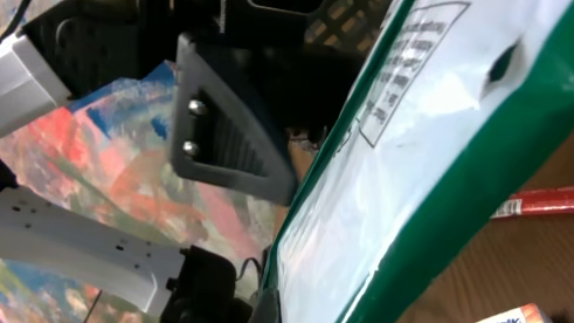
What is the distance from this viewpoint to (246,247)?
1142 millimetres

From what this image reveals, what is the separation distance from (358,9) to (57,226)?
37.3 centimetres

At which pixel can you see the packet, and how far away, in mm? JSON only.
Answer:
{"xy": [444, 122], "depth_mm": 68}

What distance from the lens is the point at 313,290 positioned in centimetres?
8.4

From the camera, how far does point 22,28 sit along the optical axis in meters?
0.251

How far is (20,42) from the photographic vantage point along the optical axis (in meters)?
0.252

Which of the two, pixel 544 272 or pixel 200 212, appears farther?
pixel 200 212

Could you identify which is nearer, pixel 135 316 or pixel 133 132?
pixel 133 132

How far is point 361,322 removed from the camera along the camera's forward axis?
64 millimetres

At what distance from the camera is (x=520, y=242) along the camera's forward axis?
33.1 cm

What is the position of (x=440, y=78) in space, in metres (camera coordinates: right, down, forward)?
(0.031, -0.017, 0.077)

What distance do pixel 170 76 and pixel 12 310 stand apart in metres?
1.057

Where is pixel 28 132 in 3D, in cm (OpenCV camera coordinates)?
(-70.1, -7.7, 102.5)

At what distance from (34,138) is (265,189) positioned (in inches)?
43.85

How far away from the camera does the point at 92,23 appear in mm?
242

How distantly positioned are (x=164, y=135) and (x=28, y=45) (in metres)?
0.763

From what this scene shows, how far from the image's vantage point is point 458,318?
32.5cm

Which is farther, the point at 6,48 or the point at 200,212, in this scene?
the point at 200,212
